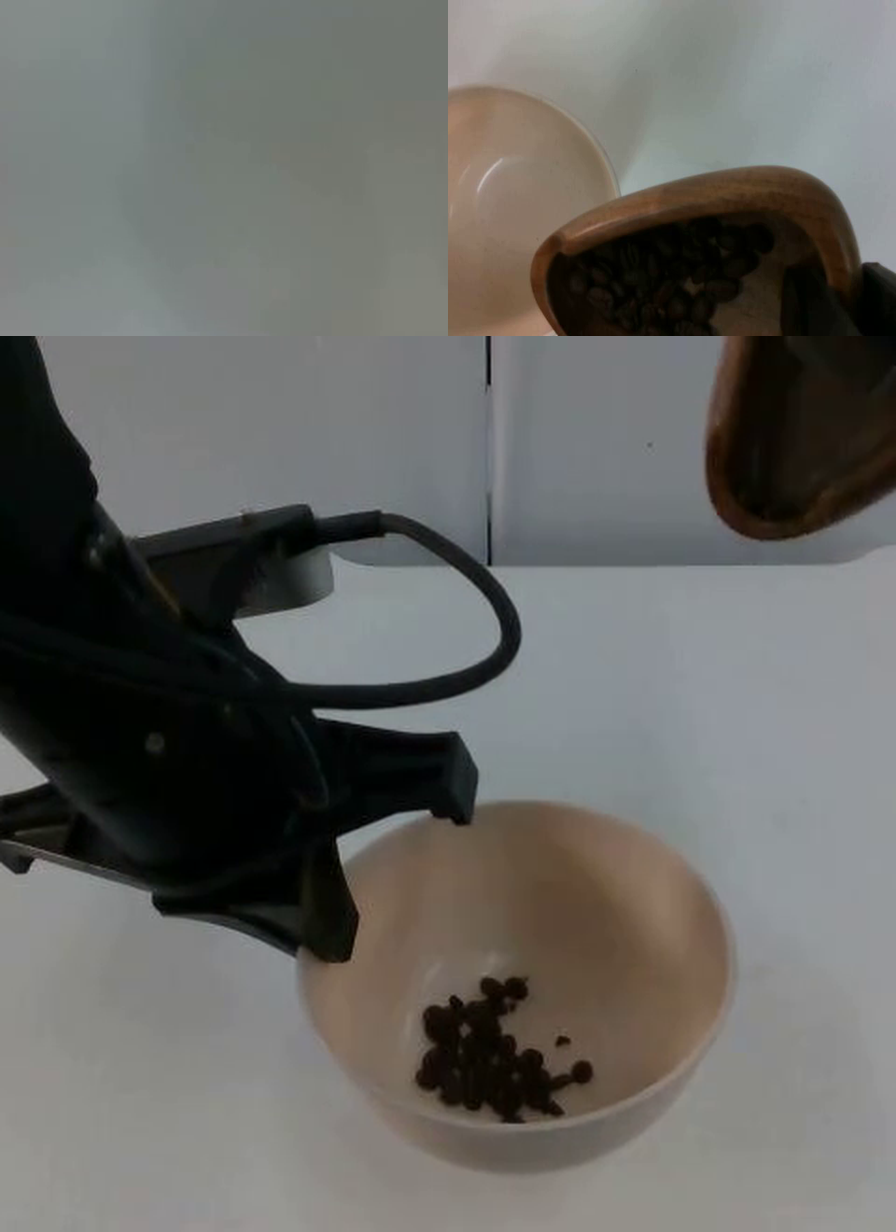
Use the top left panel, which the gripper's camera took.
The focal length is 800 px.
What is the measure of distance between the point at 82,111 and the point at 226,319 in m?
0.07

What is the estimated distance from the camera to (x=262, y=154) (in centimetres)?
21.4

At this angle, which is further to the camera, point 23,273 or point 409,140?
point 409,140

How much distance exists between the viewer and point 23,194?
0.20 m

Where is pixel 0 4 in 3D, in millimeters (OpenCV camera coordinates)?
(-53, -38, 194)

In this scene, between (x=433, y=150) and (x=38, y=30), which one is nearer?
(x=38, y=30)

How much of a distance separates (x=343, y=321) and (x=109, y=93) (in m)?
0.09

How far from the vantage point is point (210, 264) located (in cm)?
21.3

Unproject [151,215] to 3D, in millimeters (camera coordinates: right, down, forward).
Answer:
(-19, 12, 207)

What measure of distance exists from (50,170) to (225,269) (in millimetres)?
53

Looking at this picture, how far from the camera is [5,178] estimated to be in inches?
7.74

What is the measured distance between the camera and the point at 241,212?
21.4 centimetres

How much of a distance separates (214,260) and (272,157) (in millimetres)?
32

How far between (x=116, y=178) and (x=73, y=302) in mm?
34

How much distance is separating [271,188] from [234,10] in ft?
0.16

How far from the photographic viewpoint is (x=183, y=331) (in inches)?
8.33

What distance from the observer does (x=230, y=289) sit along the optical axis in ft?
0.70

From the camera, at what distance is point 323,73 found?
0.22 m

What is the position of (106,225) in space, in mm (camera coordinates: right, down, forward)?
(-30, 15, 204)

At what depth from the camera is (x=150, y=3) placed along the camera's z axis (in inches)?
8.01

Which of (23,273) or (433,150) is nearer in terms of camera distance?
(23,273)
